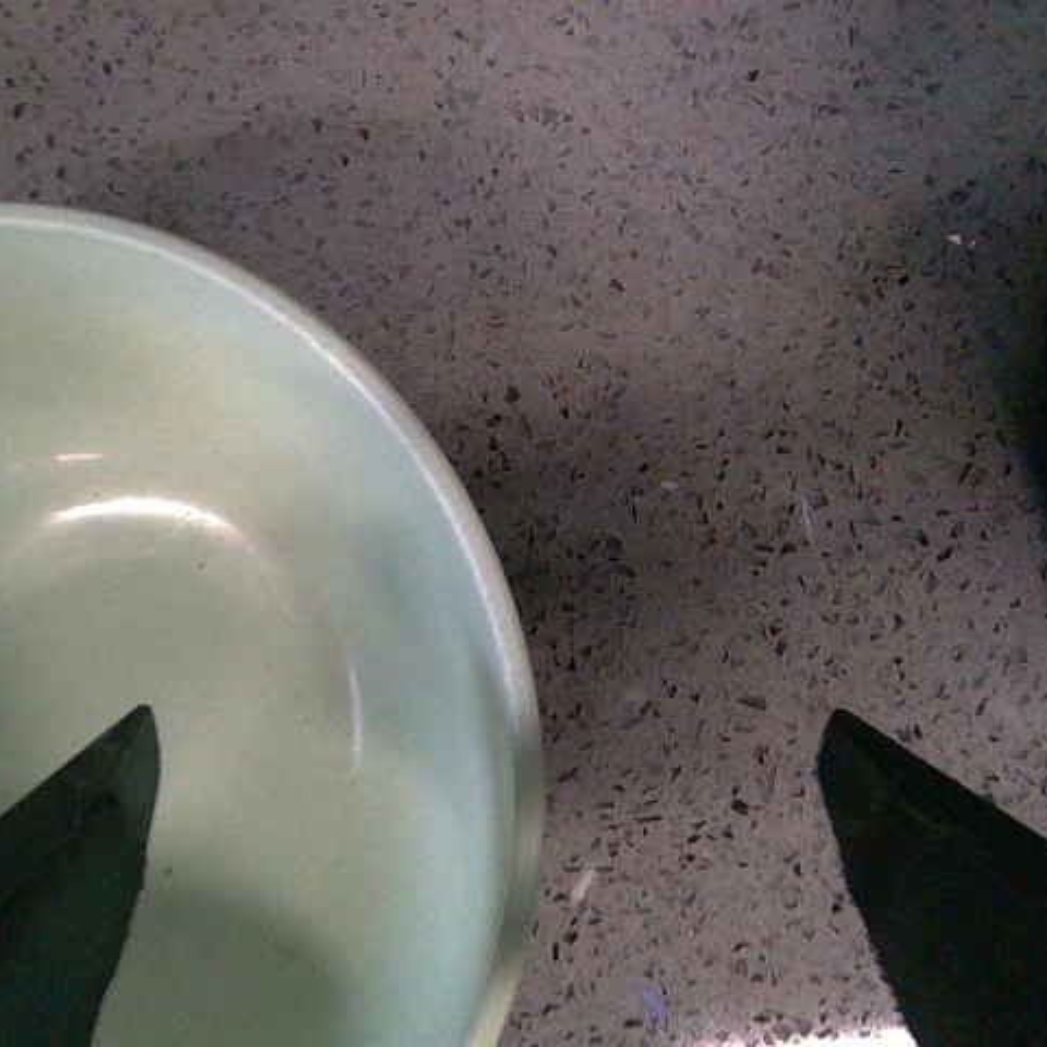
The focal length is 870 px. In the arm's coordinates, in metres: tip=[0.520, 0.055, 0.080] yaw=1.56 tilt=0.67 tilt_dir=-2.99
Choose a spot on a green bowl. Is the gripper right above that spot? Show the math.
Green bowl: at (42, 474)
Going straight down, the gripper lands at: (468, 728)
Gap right in the picture ≈ -0.067 m
Gap up in the picture ≈ 0.035 m
Picture right, in the arm's axes = (cos(yaw), sin(yaw)) = (cos(1.56), sin(1.56)) = (0.011, 1.000)
Picture up, in the arm's axes = (-sin(yaw), cos(yaw)) = (-1.000, 0.011)
Move = gap right * picture right + gap up * picture up = -0.067 * (0.011, 1.000) + 0.035 * (-1.000, 0.011) = (-0.036, -0.067) m
Goal = tip + move = (0.520, 0.055) + (-0.036, -0.067) = (0.484, -0.012) m
Distance to move = sqrt((-0.036)^2 + (-0.067)^2) = 0.076 m
Lined up (within 0.02 m)? 0.076 >= 0.02, so no
